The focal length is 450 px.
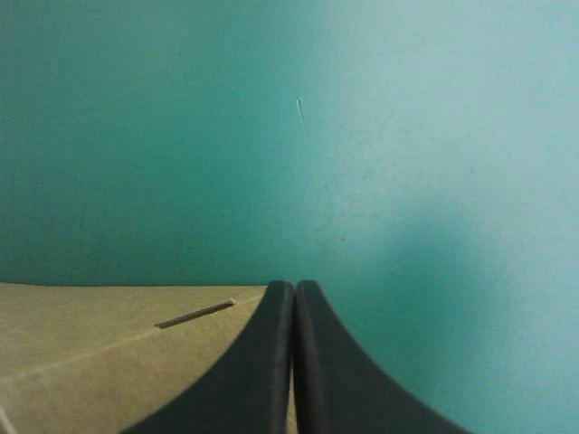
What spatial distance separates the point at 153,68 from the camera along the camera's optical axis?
30.4 cm

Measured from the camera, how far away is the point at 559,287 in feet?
0.744

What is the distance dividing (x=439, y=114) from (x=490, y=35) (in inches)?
1.92

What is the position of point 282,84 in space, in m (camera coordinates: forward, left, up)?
(0.277, 0.004, 0.069)

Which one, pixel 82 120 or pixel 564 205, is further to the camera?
pixel 82 120

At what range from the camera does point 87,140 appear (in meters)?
0.316

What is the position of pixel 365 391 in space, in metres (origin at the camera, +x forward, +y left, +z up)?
(0.071, -0.012, -0.031)

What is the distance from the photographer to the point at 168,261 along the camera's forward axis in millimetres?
293

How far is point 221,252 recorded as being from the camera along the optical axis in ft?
0.928

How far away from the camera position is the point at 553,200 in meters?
0.230

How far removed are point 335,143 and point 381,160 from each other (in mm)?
29

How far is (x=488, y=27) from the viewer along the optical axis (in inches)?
9.60

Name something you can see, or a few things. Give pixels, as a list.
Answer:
- thin slit (194, 313)

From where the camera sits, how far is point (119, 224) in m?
0.305

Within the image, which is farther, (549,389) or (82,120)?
(82,120)

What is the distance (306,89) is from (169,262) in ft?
0.465

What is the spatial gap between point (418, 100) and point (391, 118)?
18mm
